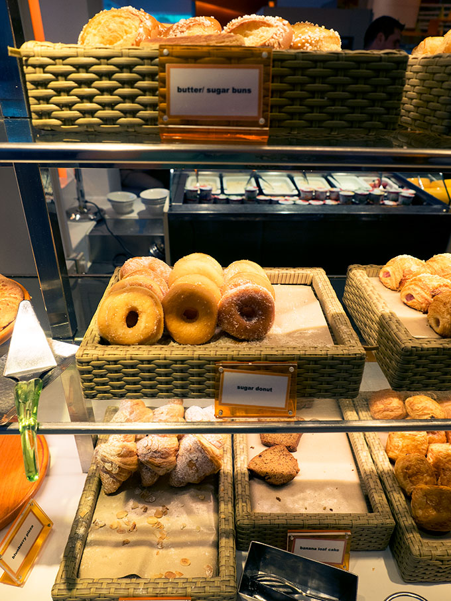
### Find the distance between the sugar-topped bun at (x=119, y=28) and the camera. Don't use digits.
sixty-four centimetres

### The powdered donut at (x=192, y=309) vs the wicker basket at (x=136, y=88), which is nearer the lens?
the wicker basket

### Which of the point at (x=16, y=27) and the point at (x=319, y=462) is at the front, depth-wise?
the point at (x=16, y=27)

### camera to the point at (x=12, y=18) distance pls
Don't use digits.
seventy-one centimetres

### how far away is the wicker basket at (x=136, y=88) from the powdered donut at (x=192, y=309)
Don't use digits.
twenty-eight centimetres

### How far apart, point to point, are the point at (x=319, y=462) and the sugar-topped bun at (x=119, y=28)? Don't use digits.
seventy-five centimetres

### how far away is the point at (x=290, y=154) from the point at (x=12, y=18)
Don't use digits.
forty centimetres

